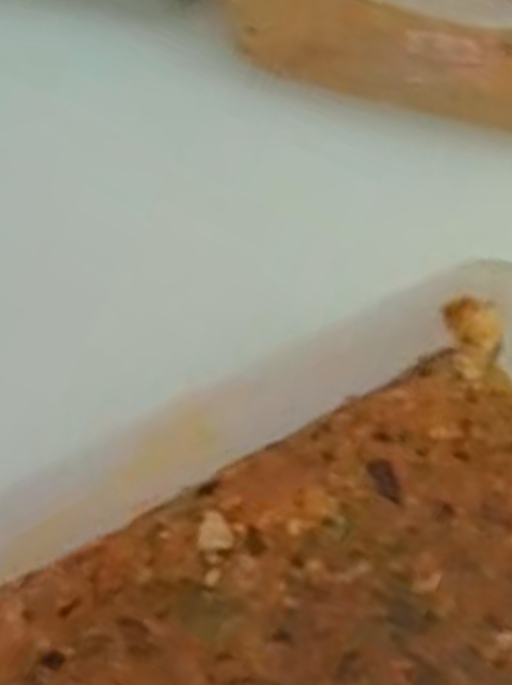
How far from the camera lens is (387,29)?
47.8cm

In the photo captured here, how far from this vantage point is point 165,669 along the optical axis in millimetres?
412

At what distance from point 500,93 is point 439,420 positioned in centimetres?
15.5

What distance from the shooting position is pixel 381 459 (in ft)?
1.413

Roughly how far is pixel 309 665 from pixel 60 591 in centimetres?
8.2

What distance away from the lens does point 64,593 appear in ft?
1.394

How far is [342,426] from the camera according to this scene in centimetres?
44.1

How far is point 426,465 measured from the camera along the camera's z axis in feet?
1.403

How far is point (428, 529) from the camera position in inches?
16.57

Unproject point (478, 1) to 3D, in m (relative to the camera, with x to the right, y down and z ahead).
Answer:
(0.078, -0.119, 0.442)

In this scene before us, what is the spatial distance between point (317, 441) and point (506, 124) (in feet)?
0.580

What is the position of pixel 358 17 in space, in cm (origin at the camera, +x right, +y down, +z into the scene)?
(3.8, -12.1, 47.3)

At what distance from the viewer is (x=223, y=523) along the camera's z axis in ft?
1.403

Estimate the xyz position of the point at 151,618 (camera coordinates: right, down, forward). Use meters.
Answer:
(-0.033, 0.084, 0.419)

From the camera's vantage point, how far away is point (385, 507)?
424 mm
